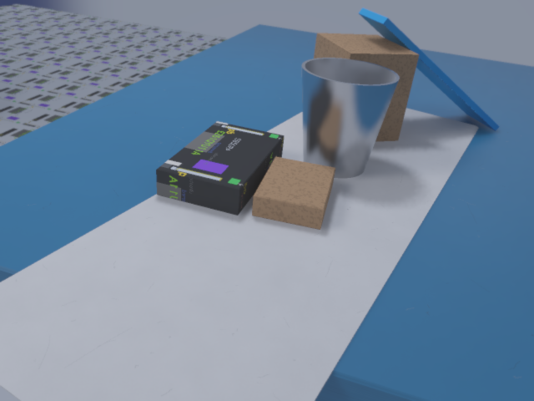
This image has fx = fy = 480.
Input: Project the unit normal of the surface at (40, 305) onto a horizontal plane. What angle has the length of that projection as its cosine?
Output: 90°
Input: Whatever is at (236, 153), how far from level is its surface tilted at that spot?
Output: 0°
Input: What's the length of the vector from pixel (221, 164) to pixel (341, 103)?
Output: 5 inches
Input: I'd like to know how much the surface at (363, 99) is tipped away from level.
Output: 82°
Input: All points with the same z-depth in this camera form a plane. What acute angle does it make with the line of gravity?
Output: 30°
